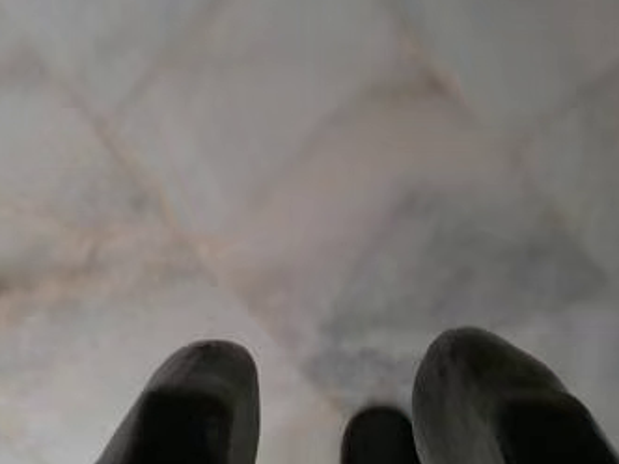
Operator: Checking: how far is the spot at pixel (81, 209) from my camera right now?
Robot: From the lens, the spot at pixel (81, 209) is about 69.0 centimeters away.
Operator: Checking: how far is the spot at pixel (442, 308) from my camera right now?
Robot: From the lens, the spot at pixel (442, 308) is about 66.0 centimeters away.
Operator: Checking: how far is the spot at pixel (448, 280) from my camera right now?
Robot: From the lens, the spot at pixel (448, 280) is about 66.3 centimeters away.
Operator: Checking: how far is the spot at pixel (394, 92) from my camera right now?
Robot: From the lens, the spot at pixel (394, 92) is about 68.8 centimeters away.
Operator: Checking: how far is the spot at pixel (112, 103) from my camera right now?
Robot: From the lens, the spot at pixel (112, 103) is about 70.3 centimeters away.
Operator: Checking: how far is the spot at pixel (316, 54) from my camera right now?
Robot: From the lens, the spot at pixel (316, 54) is about 69.7 centimeters away.
